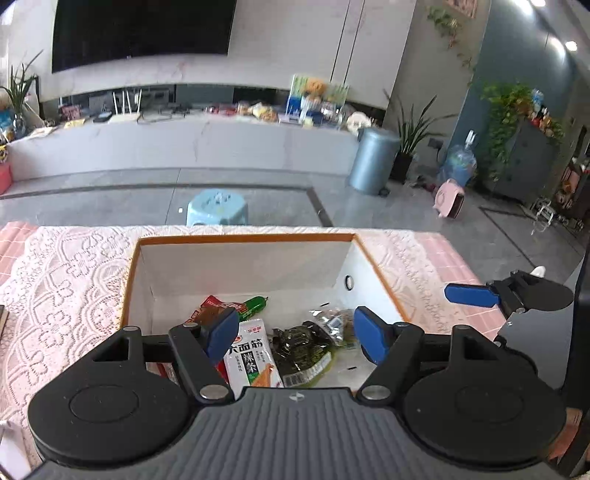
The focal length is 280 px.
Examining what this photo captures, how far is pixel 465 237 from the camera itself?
1.552 metres

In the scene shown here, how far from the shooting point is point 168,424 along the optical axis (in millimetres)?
46

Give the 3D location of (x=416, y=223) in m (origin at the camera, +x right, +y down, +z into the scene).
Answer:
(0.715, -0.142, 1.533)

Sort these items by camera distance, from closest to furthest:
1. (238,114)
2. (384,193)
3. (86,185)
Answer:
(86,185)
(238,114)
(384,193)

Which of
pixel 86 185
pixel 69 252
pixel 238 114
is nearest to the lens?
pixel 69 252

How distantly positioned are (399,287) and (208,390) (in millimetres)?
475

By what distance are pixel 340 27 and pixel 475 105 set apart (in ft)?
4.600

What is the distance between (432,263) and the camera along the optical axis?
0.562m

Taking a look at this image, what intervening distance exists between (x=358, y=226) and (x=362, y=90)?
1.040 m

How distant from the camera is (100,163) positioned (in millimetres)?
1307

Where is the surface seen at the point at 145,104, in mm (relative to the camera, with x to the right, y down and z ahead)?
(-935, -884, 1348)

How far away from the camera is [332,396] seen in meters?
0.060

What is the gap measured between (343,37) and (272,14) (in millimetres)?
484

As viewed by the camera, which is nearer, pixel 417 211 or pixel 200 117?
pixel 200 117

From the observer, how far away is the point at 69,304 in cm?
30.8

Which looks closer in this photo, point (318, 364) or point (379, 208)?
point (318, 364)

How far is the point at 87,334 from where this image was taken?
28.6cm

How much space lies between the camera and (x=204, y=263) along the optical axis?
341 millimetres

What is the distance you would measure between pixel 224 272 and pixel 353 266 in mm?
180

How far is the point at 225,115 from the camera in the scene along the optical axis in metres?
1.484

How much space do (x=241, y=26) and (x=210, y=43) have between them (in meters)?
0.225

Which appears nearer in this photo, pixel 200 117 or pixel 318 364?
pixel 318 364

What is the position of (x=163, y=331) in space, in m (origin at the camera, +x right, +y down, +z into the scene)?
(-0.176, 0.112, 0.325)
